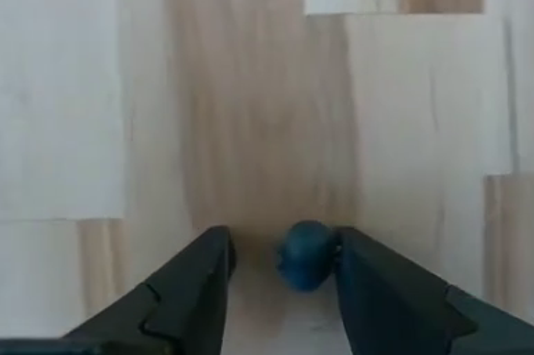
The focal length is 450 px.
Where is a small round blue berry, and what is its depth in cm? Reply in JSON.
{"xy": [309, 256], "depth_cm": 10.3}
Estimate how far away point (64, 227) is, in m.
0.107
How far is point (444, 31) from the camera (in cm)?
10.7
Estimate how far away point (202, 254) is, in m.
0.088
